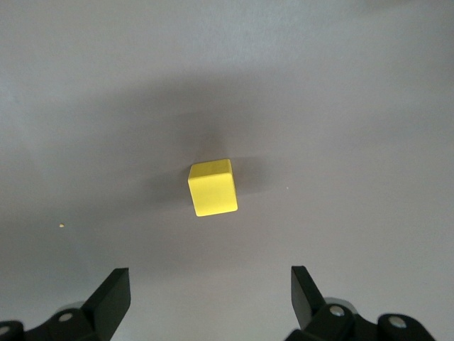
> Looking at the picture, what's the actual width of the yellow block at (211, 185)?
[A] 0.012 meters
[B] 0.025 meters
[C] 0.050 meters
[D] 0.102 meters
[C]
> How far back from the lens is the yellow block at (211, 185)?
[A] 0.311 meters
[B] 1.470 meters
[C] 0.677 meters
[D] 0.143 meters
[A]
